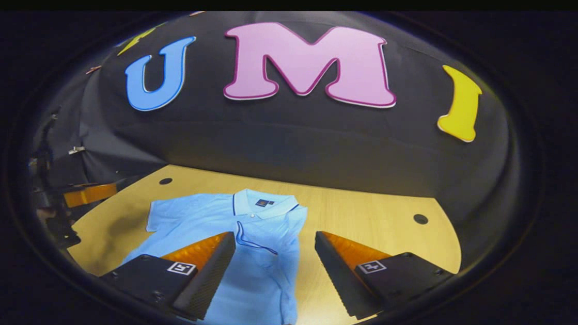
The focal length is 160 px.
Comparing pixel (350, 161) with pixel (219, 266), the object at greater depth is pixel (350, 161).
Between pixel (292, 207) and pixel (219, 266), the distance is 322 millimetres.
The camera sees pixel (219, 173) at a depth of 547 millimetres.
